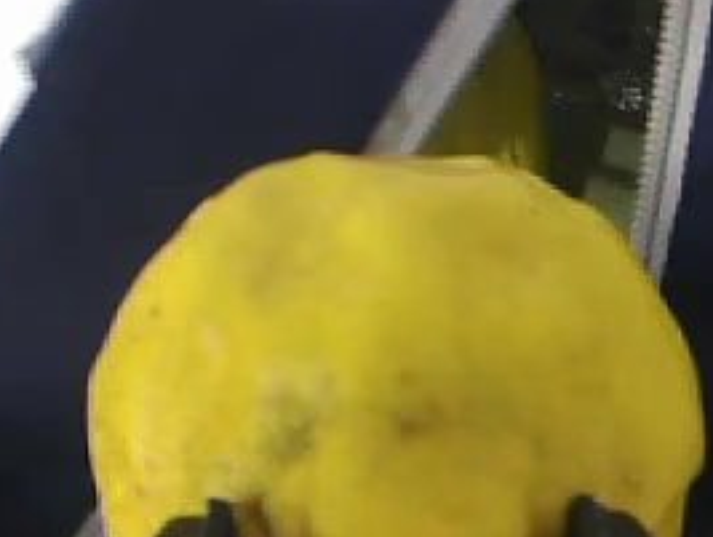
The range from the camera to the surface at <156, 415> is 11.7 centimeters.
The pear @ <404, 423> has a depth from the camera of 10.4 centimeters.
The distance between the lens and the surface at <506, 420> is 10.8 centimeters.
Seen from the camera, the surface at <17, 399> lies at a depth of 18.2 centimeters.
